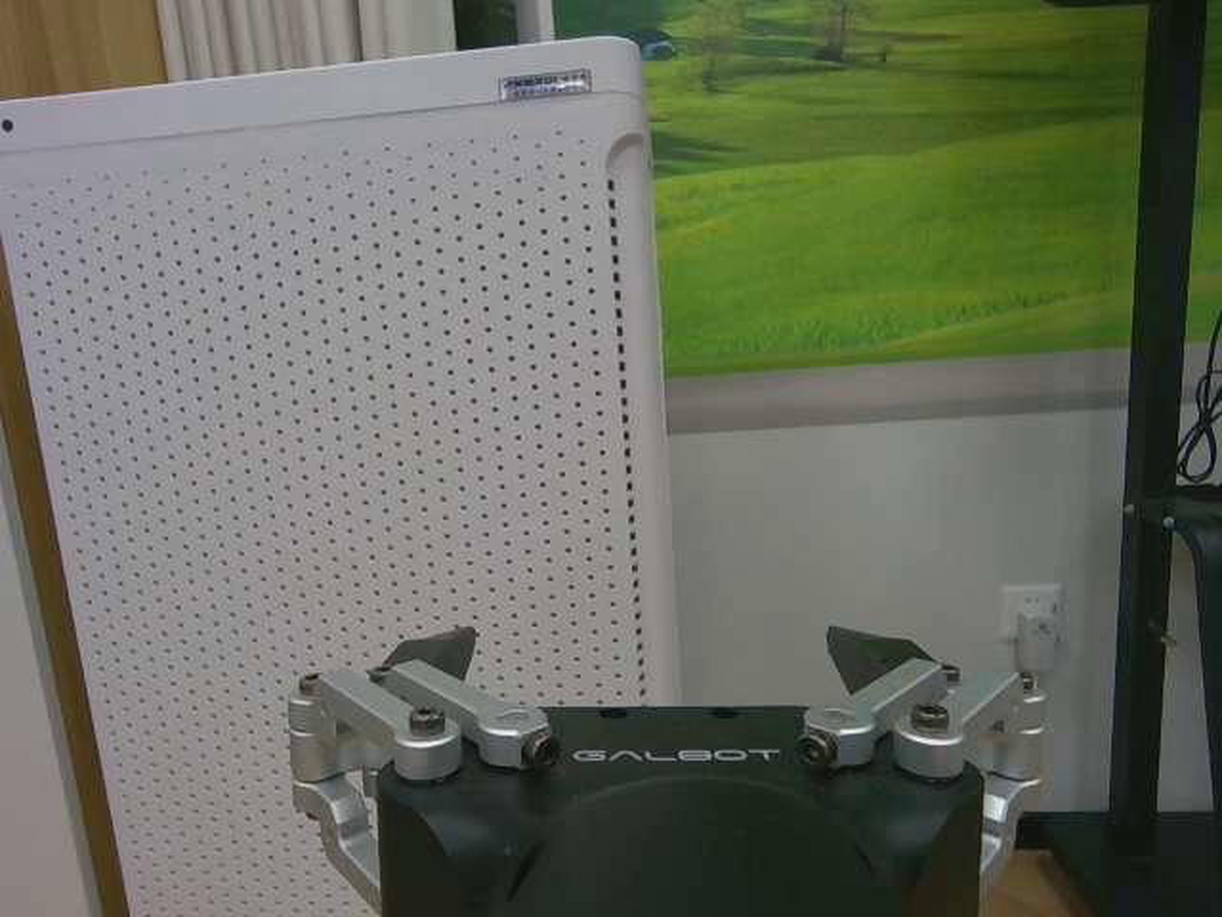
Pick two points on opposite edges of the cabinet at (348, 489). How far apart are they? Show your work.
Actual size ≈ 54.4 cm
Edges: (56, 520), (666, 456)
Size in pixels = √((666 - 56)² + (520 - 456)²) = 613 px
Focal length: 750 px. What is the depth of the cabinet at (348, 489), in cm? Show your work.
Depth = focal length · actual size / size in pixels = 750 · 54.4 / 613 = 66.6 cm
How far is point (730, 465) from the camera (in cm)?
112.9
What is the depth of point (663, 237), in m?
1.076
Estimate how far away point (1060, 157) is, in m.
1.005
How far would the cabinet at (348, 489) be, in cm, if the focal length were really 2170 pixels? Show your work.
Depth = focal length · actual size / size in pixels = 2170 · 54.4 / 613 = 192.6 cm
